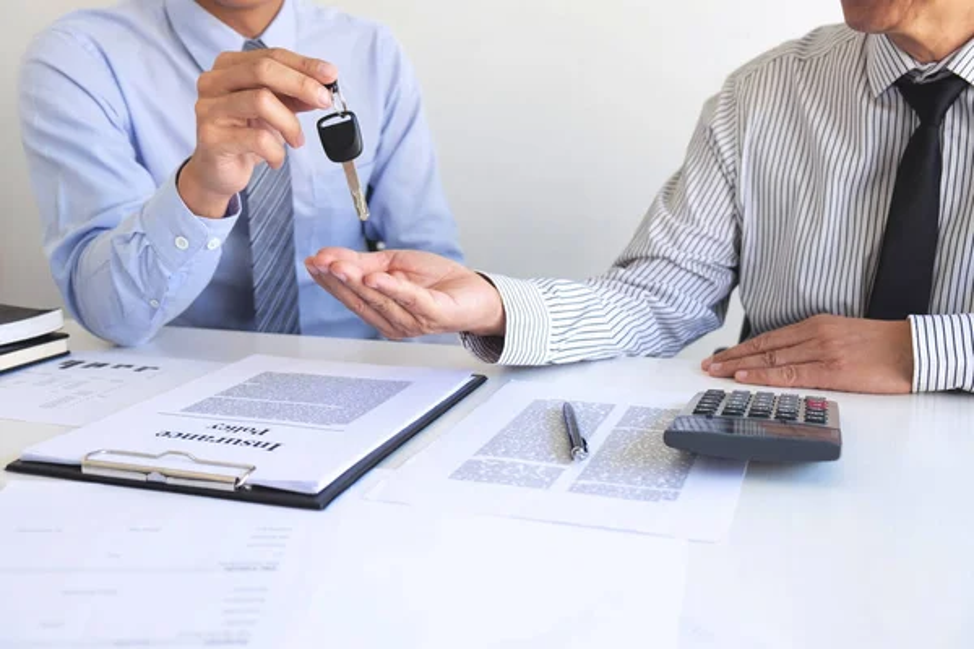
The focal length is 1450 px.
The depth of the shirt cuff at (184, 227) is 1.313 m.
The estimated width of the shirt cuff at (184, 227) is 0.090 m.
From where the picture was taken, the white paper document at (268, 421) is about 1.092 m away.
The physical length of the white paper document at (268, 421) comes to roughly 0.345 m.
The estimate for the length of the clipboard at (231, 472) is 0.329 m.
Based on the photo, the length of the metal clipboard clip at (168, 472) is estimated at 0.114 m.
